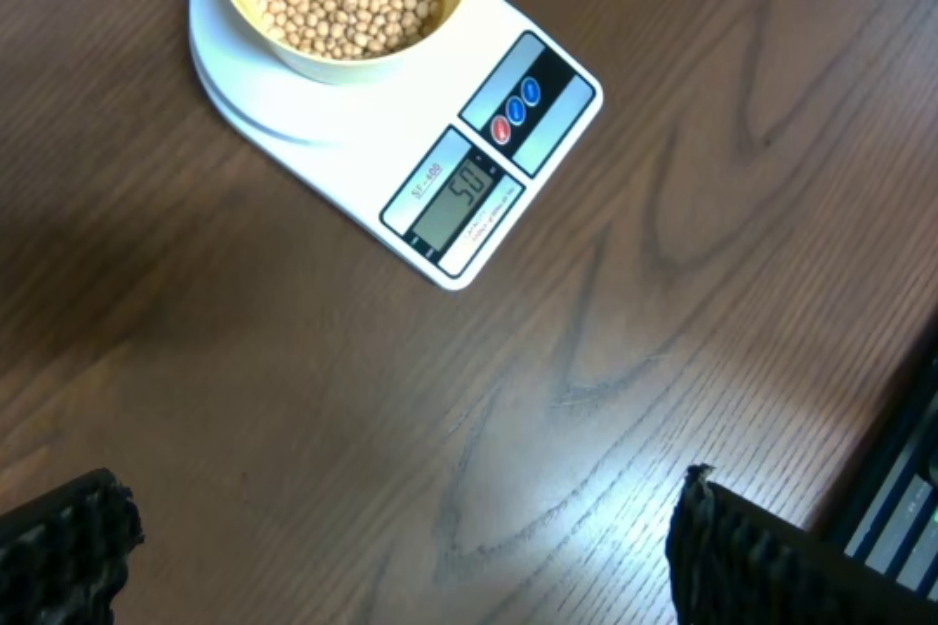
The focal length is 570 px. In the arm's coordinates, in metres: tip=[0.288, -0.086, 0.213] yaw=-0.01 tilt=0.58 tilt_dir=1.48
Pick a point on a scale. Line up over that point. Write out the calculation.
Scale: pixel (431, 146)
Where the gripper would land: (384, 422)
Error right in the picture ≈ 0.022 m
Error up in the picture ≈ 0.150 m
Picture right, in the arm's axes = (cos(yaw), sin(yaw)) = (cos(-0.01), sin(-0.01)) = (1.000, -0.010)
Picture up, in the arm's axes = (-sin(yaw), cos(yaw)) = (0.010, 1.000)
Move = error right × picture right + error up × picture up = 0.022 × (1.000, -0.010) + 0.150 × (0.010, 1.000) = (0.024, 0.150) m
Target = tip + move = (0.288, -0.086) + (0.024, 0.150) = (0.312, 0.064) m
Length of the move = √(0.024² + 0.150²) = 0.152 m
Already lined up (within 0.02 m)? 0.152 ≥ 0.02, so no
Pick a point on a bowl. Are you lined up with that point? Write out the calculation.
Bowl: pixel (327, 70)
Where the gripper would land: (384, 422)
Error right in the picture ≈ -0.030 m
Error up in the picture ≈ 0.166 m
Picture right, in the arm's axes = (cos(yaw), sin(yaw)) = (cos(-0.01), sin(-0.01)) = (1.000, -0.010)
Picture up, in the arm's axes = (-sin(yaw), cos(yaw)) = (0.010, 1.000)
Move = error right × picture right + error up × picture up = -0.030 × (1.000, -0.010) + 0.166 × (0.010, 1.000) = (-0.028, 0.166) m
Target = tip + move = (0.288, -0.086) + (-0.028, 0.166) = (0.260, 0.080) m
Length of the move = √((-0.028)² + 0.166²) = 0.168 m
Lined up (within 0.02 m)? 0.168 ≥ 0.02, so no
